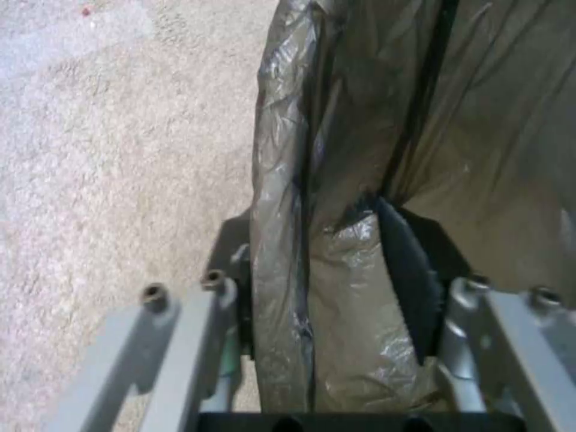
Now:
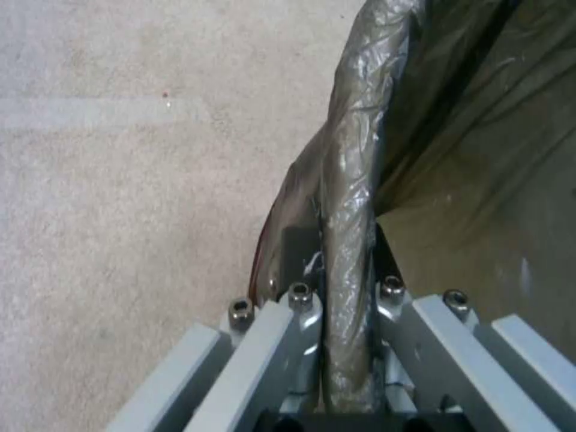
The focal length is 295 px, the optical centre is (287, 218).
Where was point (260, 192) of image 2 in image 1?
[237, 113]
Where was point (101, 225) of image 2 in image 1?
[10, 221]
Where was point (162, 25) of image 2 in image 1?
out of view
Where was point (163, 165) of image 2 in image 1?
[93, 112]
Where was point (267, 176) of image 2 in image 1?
[245, 87]
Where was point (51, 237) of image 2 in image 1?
out of view
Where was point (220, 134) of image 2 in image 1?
[171, 46]
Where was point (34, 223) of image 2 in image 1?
out of view
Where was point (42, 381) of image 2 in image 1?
out of view
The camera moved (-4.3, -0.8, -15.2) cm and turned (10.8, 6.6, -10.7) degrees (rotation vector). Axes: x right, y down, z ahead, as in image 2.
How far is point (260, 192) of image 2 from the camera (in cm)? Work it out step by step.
In image 1: (237, 113)
Lens distortion: small, but non-square pixels can throw off triangulation
Depth ~ 51.5 cm
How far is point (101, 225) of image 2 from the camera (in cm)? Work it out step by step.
In image 1: (10, 221)
Lens distortion: small
Corrected for the turn = (10, 221) rotated by (-10.8, -6.6, 10.7) degrees = (-63, 219)
Shift in x = -63 - 101 = -164 px
Pixels from centre = -63 - 287 = -350 px
Depth = (focal length * move right - pixels from centre * move ahead) / shift = (295 * (-4.3) - (-350) * (-15.2)) / (-164) = (-1268.5 - 5320) / (-164) = -6588.5 / (-164) = 40.2 cm
